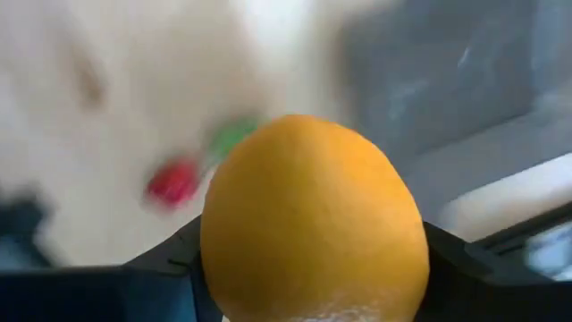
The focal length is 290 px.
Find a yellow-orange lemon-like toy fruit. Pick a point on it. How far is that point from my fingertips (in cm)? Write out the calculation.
Where the fingertips would meet: pixel (316, 211), depth ≈ 10.9 cm
Yellow-orange lemon-like toy fruit: pixel (307, 219), depth ≈ 6.1 cm
Forward = object depth − fingertip depth = 6.1 − 10.9 = -4.8 cm
Right of the fingertips ≈ -0.6 cm
Down from the fingertips ≈ -0.7 cm
Straight-line distance = √(forward² + right² + down²) = √((-4.8)² + (-0.6)² + (-0.7)²) = 4.9 cm
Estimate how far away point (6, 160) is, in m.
0.180
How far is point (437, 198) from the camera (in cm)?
26.7
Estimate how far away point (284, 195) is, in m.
0.062
